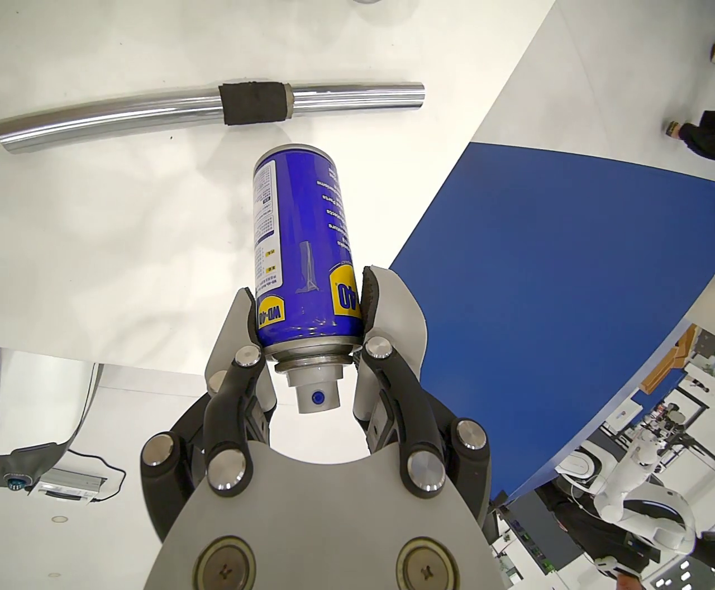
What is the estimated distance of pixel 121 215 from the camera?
0.151 m

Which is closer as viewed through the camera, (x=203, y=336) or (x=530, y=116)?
(x=203, y=336)

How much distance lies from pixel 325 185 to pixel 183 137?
9.0 centimetres

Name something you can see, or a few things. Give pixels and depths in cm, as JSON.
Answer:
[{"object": "chrome tube", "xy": [140, 110], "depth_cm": 12.5}, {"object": "can", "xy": [298, 224], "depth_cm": 11.1}]

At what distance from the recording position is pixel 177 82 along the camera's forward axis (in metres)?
0.131

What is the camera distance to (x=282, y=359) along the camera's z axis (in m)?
0.100

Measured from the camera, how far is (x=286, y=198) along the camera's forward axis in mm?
115

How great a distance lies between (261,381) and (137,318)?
0.153 m

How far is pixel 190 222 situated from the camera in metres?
0.168

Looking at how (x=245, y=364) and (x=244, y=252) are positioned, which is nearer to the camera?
(x=245, y=364)

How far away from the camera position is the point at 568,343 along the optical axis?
0.404 m

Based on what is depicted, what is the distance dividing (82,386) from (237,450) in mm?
815

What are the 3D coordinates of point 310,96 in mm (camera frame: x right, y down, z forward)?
(-19, -110, 147)

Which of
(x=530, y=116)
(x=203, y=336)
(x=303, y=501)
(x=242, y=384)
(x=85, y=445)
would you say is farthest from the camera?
(x=530, y=116)

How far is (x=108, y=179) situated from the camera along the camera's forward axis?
0.140 metres

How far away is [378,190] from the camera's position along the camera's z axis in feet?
0.682

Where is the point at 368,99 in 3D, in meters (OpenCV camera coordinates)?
(0.015, -0.117, 0.158)

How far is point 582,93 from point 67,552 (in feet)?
10.637
